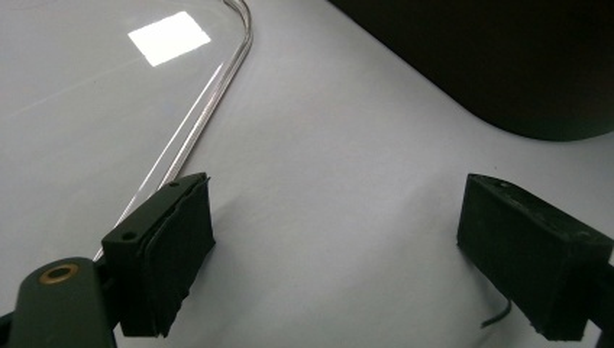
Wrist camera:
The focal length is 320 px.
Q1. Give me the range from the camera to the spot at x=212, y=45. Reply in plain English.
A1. The spot at x=212, y=45 has a depth from the camera of 14.2 centimeters.

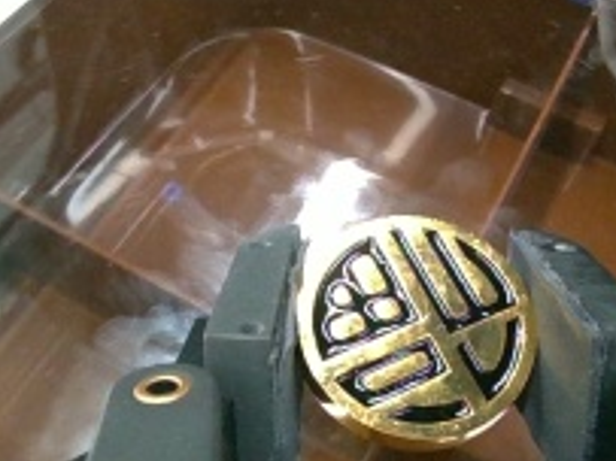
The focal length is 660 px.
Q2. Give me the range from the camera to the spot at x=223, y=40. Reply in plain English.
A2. The spot at x=223, y=40 has a depth from the camera of 23.9 centimeters.

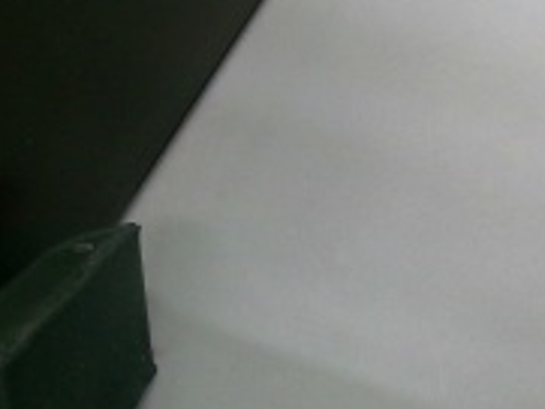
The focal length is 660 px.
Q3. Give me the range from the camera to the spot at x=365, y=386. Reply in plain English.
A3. The spot at x=365, y=386 has a depth from the camera of 12.8 centimeters.

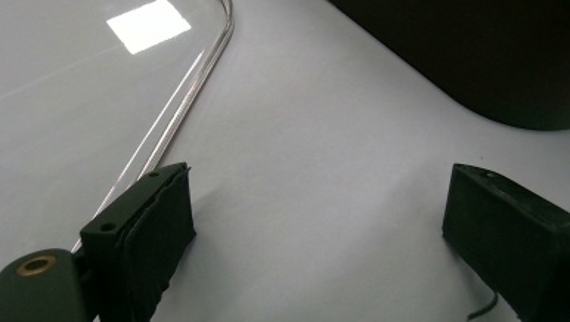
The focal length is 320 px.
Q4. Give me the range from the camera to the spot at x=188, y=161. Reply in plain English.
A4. The spot at x=188, y=161 has a depth from the camera of 11.2 centimeters.

